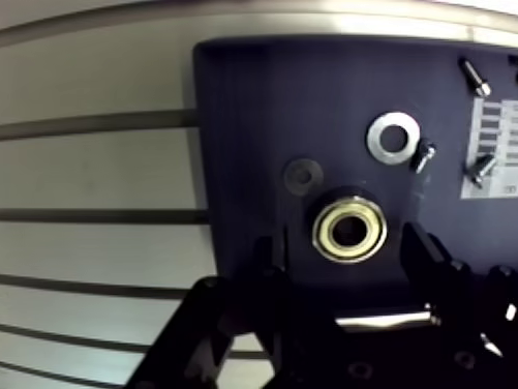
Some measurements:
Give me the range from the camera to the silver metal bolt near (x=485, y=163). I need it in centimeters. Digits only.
16.7
